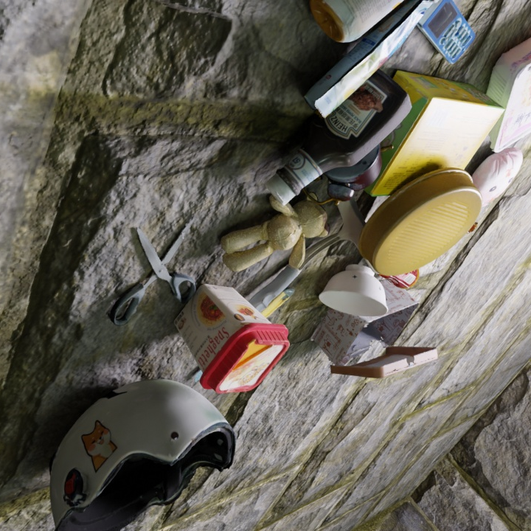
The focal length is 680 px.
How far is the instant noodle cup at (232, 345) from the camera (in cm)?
92.6
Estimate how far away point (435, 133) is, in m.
0.92
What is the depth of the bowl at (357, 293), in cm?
114.7
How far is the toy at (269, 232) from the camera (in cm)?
89.8
